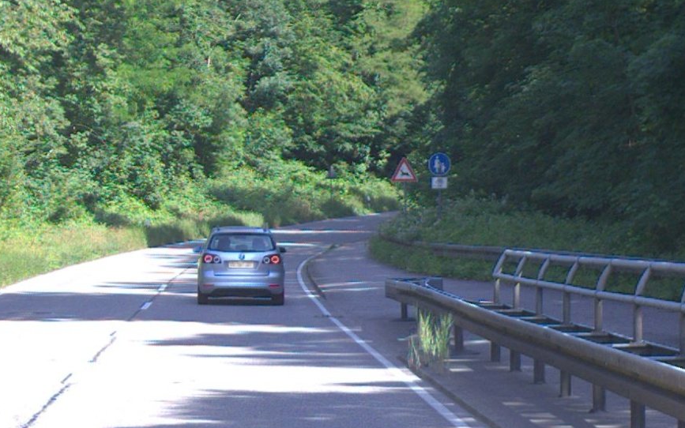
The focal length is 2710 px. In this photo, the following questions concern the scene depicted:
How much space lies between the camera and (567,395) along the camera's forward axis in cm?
2348

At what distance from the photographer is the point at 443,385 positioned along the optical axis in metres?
26.4

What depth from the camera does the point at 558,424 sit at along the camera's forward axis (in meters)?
20.5

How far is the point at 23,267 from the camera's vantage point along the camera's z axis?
209 feet

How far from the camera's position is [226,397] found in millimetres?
24618

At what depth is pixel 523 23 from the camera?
7690cm

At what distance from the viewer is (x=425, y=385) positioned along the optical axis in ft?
86.7
